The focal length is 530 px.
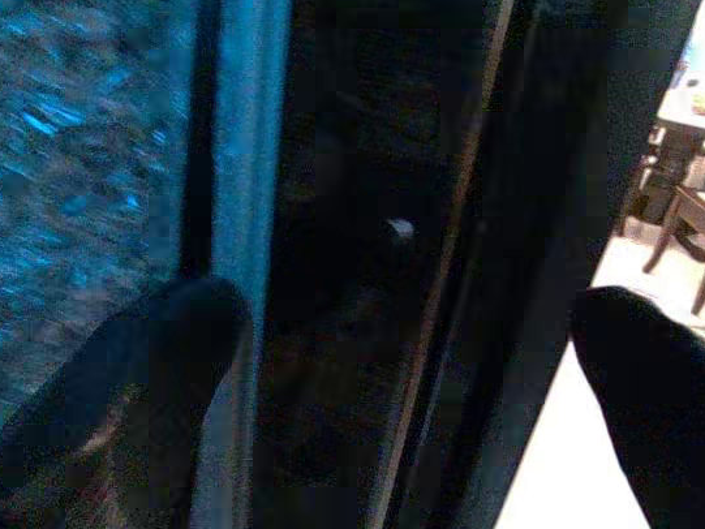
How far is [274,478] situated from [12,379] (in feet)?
0.198

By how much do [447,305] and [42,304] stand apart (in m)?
0.076

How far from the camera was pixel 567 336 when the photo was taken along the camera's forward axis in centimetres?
10.8

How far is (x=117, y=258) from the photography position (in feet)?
0.310

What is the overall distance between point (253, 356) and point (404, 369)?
34 millimetres

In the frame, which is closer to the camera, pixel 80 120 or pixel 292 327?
pixel 80 120

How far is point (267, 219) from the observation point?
96 mm

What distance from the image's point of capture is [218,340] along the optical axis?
9.2 centimetres

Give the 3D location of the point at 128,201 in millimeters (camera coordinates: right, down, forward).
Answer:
(-39, -11, 90)

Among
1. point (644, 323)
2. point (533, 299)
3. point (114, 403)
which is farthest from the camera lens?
point (533, 299)

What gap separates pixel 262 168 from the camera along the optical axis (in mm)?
97

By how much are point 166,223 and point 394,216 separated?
0.042 metres

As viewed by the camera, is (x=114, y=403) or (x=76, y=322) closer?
(x=114, y=403)

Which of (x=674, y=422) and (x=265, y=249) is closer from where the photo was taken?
(x=674, y=422)

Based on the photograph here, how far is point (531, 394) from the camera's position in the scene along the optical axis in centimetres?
11.5

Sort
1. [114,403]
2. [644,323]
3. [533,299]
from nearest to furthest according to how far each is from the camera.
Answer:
[114,403] → [644,323] → [533,299]

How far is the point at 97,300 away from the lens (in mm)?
97

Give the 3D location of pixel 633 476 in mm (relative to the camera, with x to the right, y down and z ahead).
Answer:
(43, 32, 80)

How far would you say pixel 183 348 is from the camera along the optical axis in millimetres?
78

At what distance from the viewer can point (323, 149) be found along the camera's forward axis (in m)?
0.095

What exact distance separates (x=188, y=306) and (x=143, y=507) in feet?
0.092

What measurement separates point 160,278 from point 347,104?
4.8 centimetres

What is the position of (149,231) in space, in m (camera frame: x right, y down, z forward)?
(-0.036, -0.006, 0.094)
